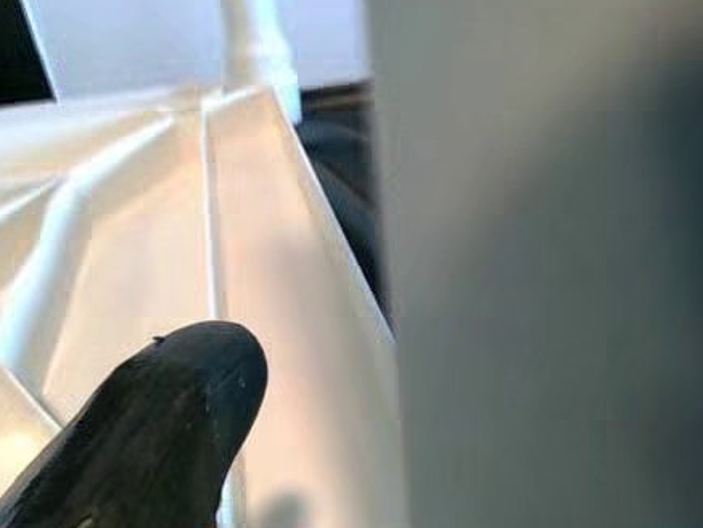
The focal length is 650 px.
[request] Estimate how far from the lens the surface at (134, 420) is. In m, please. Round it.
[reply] 0.07
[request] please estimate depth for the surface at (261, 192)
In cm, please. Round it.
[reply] 29
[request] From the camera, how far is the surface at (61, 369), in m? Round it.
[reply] 0.19
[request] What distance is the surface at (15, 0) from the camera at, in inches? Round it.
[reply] 21
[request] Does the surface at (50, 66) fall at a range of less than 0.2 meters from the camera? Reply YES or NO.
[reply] NO
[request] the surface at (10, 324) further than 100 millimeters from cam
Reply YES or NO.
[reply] YES
